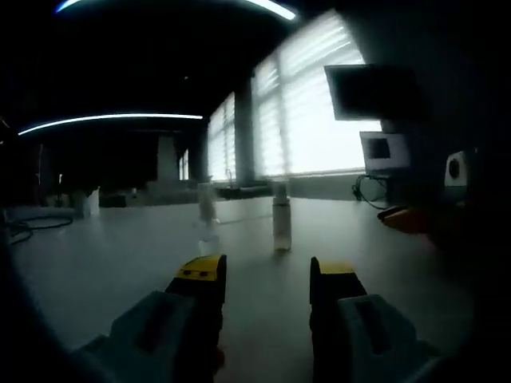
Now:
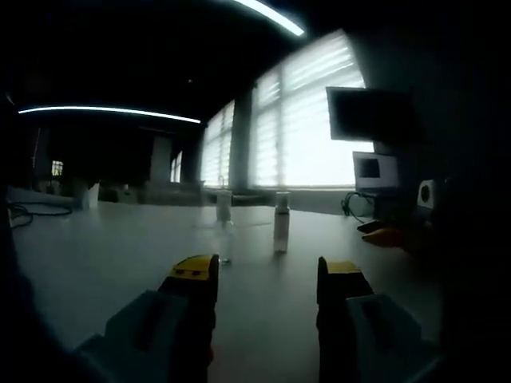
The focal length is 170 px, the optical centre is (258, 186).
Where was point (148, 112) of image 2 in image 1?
[149, 113]
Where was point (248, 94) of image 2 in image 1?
[247, 84]
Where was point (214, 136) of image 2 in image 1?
[217, 130]
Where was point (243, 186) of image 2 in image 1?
[251, 177]
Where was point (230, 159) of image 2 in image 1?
[235, 151]
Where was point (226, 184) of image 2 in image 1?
[233, 177]
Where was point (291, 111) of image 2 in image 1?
[292, 96]
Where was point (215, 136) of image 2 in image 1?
[219, 130]
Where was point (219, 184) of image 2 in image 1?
[226, 178]
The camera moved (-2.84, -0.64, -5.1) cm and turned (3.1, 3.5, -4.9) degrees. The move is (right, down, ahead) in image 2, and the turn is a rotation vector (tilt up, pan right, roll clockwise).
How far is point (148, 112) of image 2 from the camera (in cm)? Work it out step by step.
Same point in image 1: (149, 113)
Lens distortion: too large to triangulate
Estimated depth: about 289.9 cm
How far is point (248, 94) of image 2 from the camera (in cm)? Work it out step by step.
Same point in image 1: (247, 84)
Lens distortion: too large to triangulate
Estimated depth: about 264.6 cm
